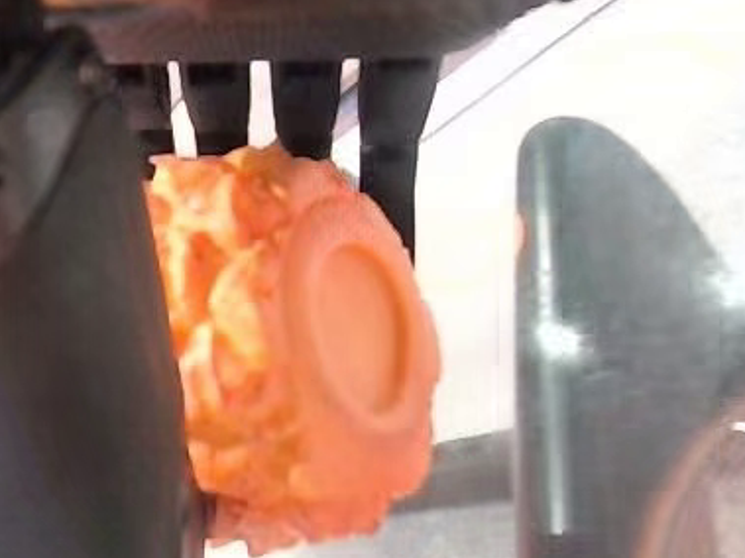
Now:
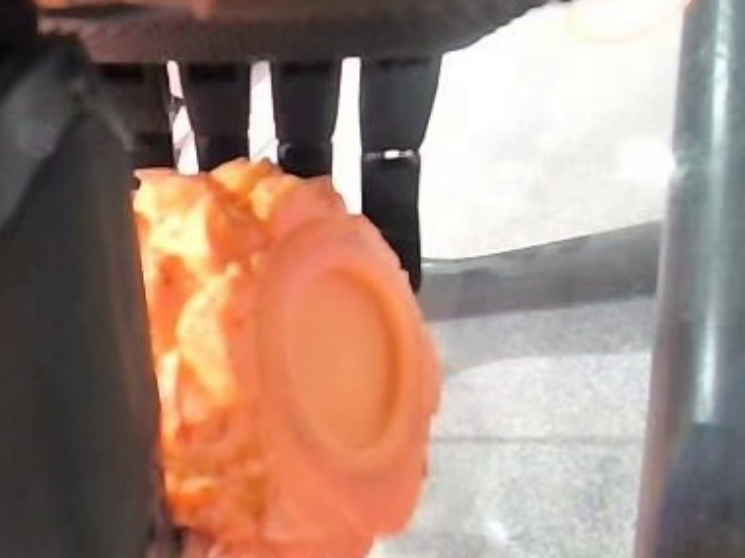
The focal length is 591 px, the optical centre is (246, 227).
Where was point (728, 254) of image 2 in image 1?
[562, 501]
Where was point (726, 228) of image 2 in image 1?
[559, 473]
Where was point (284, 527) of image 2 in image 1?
moved
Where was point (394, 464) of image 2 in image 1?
moved
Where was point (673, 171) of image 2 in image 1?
[514, 407]
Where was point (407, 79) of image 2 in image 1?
on the gripper
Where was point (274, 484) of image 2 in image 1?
moved
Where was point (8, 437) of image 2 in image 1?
on the gripper
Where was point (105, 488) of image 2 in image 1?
on the gripper
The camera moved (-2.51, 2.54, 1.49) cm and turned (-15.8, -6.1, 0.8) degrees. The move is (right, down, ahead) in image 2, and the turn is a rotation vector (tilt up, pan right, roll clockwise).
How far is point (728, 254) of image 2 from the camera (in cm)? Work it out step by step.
Same point in image 1: (562, 501)
Lens distortion: small
Corrected for the turn = (562, 501) rotated by (15.8, 6.1, -0.8) degrees = (619, 327)
Shift in x = 619 - 728 = -109 px
Pixels from centre = 619 - 246 = 373 px
Depth = (focal length * move right - pixels from centre * move ahead) / shift = (591 * (-2.51) - 373 * 1.49) / (-109) = (-1483.41 - 555.77) / (-109) = -2039.18 / (-109) = 18.7 cm
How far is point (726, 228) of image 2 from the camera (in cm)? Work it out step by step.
Same point in image 1: (559, 473)
Lens distortion: small
Corrected for the turn = (559, 473) rotated by (15.8, 6.1, -0.8) degrees = (620, 302)
Shift in x = 620 - 726 = -106 px
Pixels from centre = 620 - 246 = 374 px
Depth = (focal length * move right - pixels from centre * move ahead) / shift = (591 * (-2.51) - 374 * 1.49) / (-106) = (-1483.41 - 557.26) / (-106) = -2040.67 / (-106) = 19.3 cm
